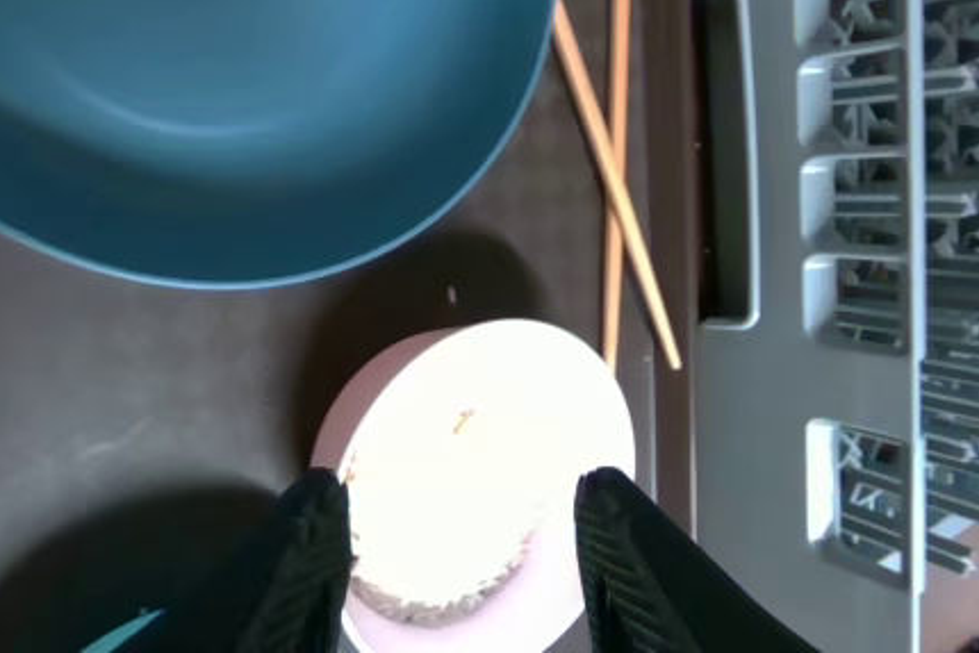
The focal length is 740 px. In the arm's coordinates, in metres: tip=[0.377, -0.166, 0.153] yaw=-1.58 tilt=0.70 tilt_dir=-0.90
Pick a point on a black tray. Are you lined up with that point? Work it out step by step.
Black tray: pixel (78, 410)
Where the gripper would land if lowered straight down: (173, 334)
Error right in the image ≈ -0.027 m
Error up in the image ≈ -0.020 m
Image right, in the arm's axes = (cos(yaw), sin(yaw)) = (cos(-1.58), sin(-1.58)) = (-0.009, -1.000)
Image up, in the arm's axes = (-sin(yaw), cos(yaw)) = (1.000, -0.009)
Move = error right × image right + error up × image up = -0.027 × (-0.009, -1.000) + (-0.020) × (1.000, -0.009) = (-0.020, 0.027) m
Target = tip + move = (0.377, -0.166) + (-0.020, 0.027) = (0.357, -0.139) m
Length of the move = √((-0.020)² + 0.027²) = 0.034 m
Lined up (within 0.02 m)? 0.034 ≥ 0.02, so no
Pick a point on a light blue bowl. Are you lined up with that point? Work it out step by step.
Light blue bowl: pixel (181, 39)
Where the gripper would land if lowered straight down: (173, 334)
Error right in the image ≈ 0.002 m
Error up in the image ≈ 0.090 m
Image right, in the arm's axes = (cos(yaw), sin(yaw)) = (cos(-1.58), sin(-1.58)) = (-0.009, -1.000)
Image up, in the arm's axes = (-sin(yaw), cos(yaw)) = (1.000, -0.009)
Move = error right × image right + error up × image up = 0.002 × (-0.009, -1.000) + 0.090 × (1.000, -0.009) = (0.090, -0.003) m
Target = tip + move = (0.377, -0.166) + (0.090, -0.003) = (0.467, -0.169) m
Length of the move = √(0.090² + (-0.003)²) = 0.090 m
Lined up (within 0.02 m)? 0.090 ≥ 0.02, so no
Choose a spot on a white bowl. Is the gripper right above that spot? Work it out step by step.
White bowl: pixel (520, 365)
Where the gripper would land if lowered straight down: (173, 334)
Error right in the image ≈ 0.113 m
Error up in the image ≈ -0.016 m
Image right, in the arm's axes = (cos(yaw), sin(yaw)) = (cos(-1.58), sin(-1.58)) = (-0.009, -1.000)
Image up, in the arm's axes = (-sin(yaw), cos(yaw)) = (1.000, -0.009)
Move = error right × image right + error up × image up = 0.113 × (-0.009, -1.000) + (-0.016) × (1.000, -0.009) = (-0.017, -0.113) m
Target = tip + move = (0.377, -0.166) + (-0.017, -0.113) = (0.360, -0.279) m
Length of the move = √((-0.017)² + (-0.113)²) = 0.114 m
Lined up (within 0.02 m)? 0.114 ≥ 0.02, so no
